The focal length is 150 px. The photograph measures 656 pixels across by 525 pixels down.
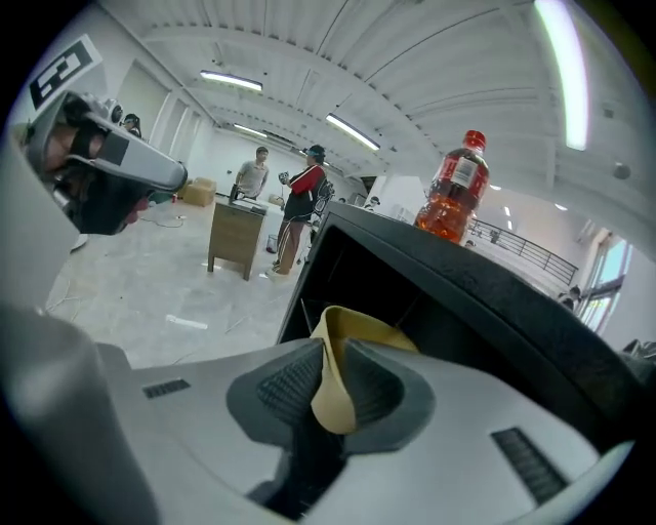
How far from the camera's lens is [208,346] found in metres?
0.799

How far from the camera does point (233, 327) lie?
1022 millimetres

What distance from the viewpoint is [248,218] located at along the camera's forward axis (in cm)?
129.0

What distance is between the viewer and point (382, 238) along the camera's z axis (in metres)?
0.134

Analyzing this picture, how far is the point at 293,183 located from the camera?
57.62 inches

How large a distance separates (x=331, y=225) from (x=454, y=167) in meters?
0.180

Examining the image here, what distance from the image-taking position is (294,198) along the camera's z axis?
158.6cm

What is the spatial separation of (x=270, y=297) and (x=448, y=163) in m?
1.644

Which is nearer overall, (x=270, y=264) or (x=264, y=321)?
(x=264, y=321)

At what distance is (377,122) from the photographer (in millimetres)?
2125

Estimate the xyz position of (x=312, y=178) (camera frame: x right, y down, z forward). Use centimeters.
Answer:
(-19.4, -85.5, 147.8)

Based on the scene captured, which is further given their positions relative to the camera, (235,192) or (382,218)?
(235,192)

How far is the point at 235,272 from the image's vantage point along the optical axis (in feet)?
5.284

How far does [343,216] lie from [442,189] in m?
0.125

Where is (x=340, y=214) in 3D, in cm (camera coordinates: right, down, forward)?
(1.4, -6.5, 20.9)

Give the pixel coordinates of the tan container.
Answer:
[361,327]

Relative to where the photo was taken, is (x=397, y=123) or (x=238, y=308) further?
(x=397, y=123)

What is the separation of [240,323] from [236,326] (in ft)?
0.151
